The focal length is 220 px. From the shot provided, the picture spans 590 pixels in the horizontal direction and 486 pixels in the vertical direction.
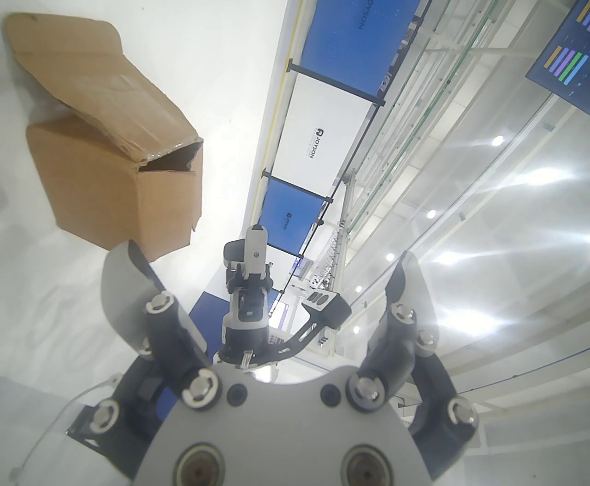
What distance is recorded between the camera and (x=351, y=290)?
6.826 metres

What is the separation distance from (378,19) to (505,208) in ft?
11.436

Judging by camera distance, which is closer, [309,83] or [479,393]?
[309,83]

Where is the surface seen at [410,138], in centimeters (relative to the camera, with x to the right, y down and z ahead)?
(246.2, -208.5, 429.0)

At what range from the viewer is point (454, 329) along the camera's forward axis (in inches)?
163.96

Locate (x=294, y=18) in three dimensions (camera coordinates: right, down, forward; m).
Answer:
(0.084, -2.231, 2.059)

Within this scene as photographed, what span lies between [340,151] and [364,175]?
279.3cm

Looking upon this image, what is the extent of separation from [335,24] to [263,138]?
139.3cm

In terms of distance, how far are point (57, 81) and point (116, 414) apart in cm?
16.2

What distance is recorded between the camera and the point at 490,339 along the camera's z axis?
3.608 m

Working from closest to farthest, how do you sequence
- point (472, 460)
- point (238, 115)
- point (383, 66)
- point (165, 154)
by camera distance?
1. point (165, 154)
2. point (238, 115)
3. point (383, 66)
4. point (472, 460)

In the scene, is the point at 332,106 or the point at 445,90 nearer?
the point at 332,106

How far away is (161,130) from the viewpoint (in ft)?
0.472

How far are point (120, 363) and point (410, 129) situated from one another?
18.213 feet

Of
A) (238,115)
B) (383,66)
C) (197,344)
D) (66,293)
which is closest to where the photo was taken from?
(197,344)

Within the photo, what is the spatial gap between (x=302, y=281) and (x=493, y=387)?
455.2cm

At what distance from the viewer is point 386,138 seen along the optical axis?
4.844 meters

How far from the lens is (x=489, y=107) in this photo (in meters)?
3.471

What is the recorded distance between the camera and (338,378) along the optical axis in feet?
0.205

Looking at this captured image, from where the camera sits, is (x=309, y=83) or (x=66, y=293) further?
(x=309, y=83)

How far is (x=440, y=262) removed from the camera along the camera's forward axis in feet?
14.695

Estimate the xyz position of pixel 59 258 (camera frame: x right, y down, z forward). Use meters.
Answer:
(-0.197, 0.014, 0.180)

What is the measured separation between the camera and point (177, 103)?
0.243 meters
